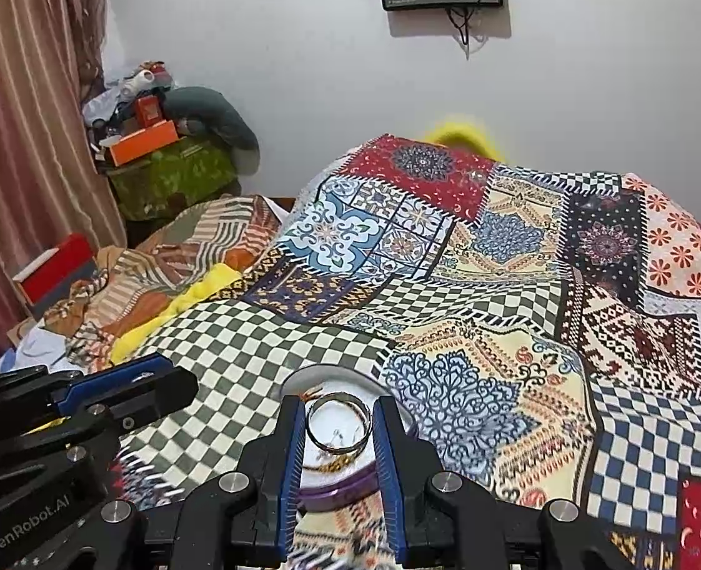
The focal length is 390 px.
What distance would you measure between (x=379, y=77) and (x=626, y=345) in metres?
1.265

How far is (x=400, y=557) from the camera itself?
63mm

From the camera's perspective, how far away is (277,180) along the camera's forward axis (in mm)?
1724

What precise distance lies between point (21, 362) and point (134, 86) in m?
1.249

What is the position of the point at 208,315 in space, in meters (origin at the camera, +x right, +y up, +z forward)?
(-0.142, -0.029, 0.367)

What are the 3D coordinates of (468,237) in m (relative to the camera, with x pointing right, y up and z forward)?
(0.176, 0.071, 0.554)

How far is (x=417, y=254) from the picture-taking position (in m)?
0.520

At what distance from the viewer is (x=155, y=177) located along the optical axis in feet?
4.493

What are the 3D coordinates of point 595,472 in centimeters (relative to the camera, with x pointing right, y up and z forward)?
(15.7, -11.4, 18.7)

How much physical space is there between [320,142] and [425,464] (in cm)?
157.9

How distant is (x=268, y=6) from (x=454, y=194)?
1236 mm

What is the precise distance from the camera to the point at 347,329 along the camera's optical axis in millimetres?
339

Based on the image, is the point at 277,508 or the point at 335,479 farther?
the point at 335,479

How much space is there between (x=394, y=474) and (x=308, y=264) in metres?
0.423

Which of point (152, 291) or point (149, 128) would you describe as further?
point (149, 128)

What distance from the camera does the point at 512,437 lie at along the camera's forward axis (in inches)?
8.61

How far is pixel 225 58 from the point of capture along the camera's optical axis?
1.432m

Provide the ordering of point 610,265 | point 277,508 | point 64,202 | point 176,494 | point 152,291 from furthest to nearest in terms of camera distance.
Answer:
point 64,202
point 152,291
point 610,265
point 176,494
point 277,508

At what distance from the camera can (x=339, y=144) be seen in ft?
4.920

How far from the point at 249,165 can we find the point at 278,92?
1.352 ft

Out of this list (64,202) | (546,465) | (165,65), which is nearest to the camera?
(546,465)

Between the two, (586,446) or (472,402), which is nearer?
(586,446)

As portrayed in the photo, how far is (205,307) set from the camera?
1.254 ft
